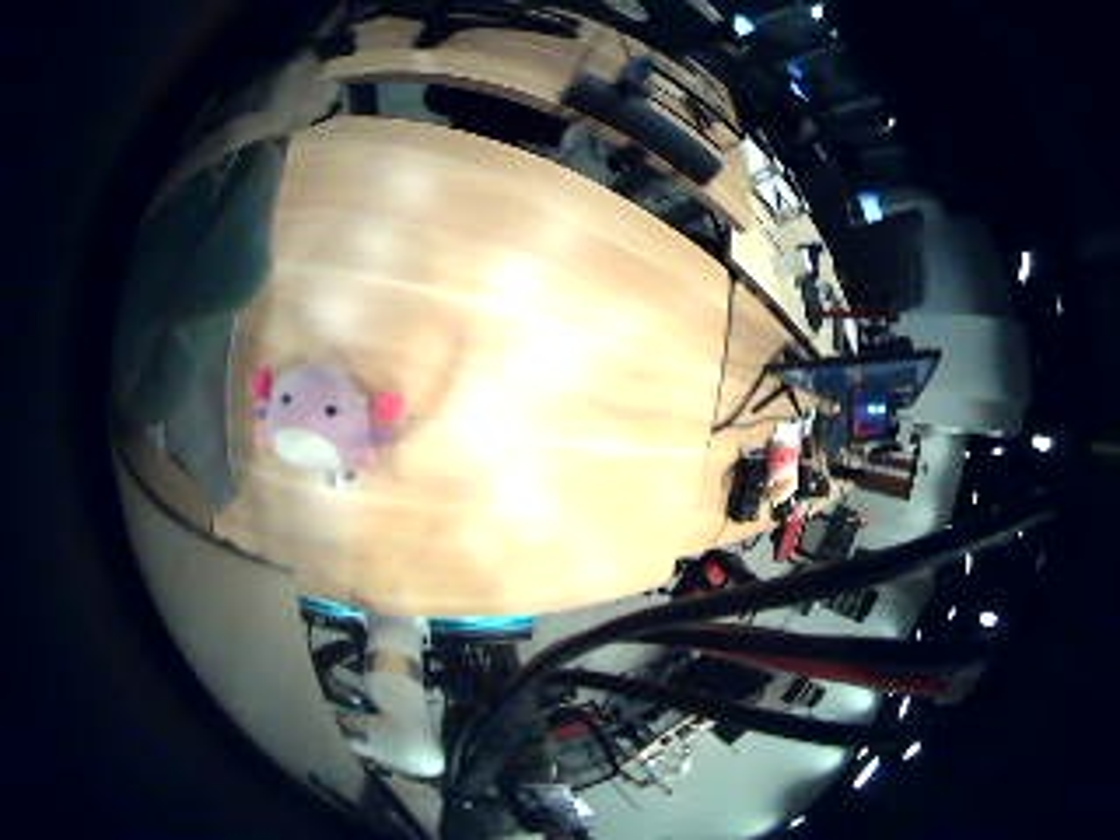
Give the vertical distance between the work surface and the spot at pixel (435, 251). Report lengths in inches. 0.0
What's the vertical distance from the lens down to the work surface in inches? 13.7
